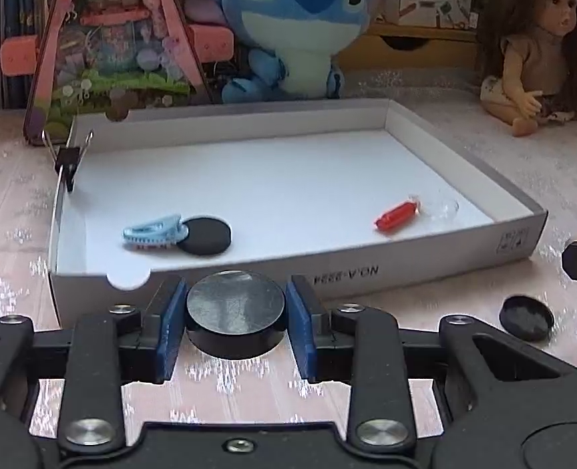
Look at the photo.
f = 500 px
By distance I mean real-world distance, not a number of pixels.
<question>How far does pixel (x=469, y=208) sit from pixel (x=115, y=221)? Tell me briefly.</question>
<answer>The straight-line distance between pixel (x=115, y=221) and pixel (x=469, y=208) is 26.1 centimetres.</answer>
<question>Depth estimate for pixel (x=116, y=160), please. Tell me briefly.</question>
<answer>The camera is separated from pixel (x=116, y=160) by 39.2 centimetres.</answer>
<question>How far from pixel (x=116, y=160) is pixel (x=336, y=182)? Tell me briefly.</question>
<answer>From pixel (x=336, y=182) to pixel (x=116, y=160) it is 18.0 centimetres.</answer>
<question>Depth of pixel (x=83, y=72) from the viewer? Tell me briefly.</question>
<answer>The camera is separated from pixel (x=83, y=72) by 41.1 centimetres.</answer>
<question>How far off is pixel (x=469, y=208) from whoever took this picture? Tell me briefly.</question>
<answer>The depth of pixel (x=469, y=208) is 37.2 centimetres.</answer>
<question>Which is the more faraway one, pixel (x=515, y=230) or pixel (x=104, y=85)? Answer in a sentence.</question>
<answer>Between pixel (x=515, y=230) and pixel (x=104, y=85), the one lying at greater depth is pixel (x=104, y=85).</answer>
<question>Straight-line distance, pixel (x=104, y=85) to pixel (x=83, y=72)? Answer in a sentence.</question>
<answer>Measured in 3D, the distance from pixel (x=104, y=85) to pixel (x=83, y=72) is 2.3 centimetres.</answer>
